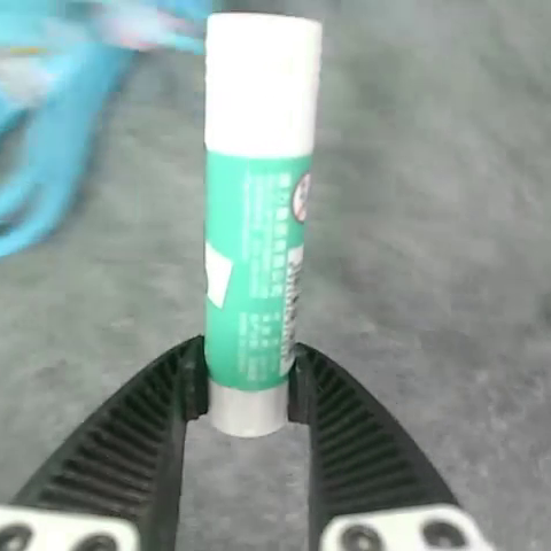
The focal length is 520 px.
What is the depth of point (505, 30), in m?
0.174
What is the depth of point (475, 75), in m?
0.175
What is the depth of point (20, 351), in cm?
18.1
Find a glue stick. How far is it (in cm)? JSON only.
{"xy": [250, 219], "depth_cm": 10.5}
